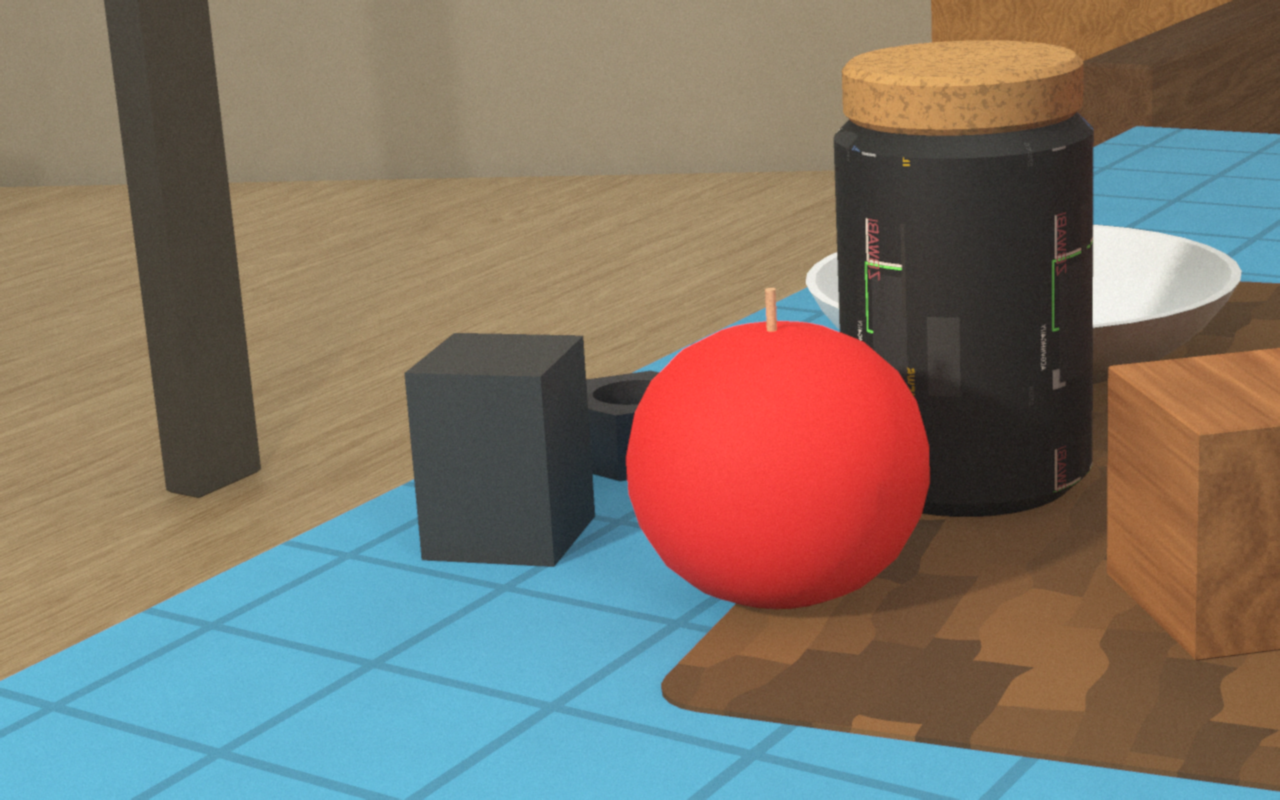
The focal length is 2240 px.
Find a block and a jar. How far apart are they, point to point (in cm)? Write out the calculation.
Block: pixel (501, 448), depth: about 58.5 cm
Jar: pixel (974, 259), depth: about 57.7 cm
Gap in the image plane: about 13.1 cm
Depth gap = 58.5 - 57.7 = 0.8 cm
Total distance = sqrt(gap in the image plane^2 + depth gap^2) = sqrt(13.1^2 + 0.8^2) = 13.1 cm
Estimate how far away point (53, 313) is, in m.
3.481
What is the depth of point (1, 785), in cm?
48.7
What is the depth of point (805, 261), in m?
3.524
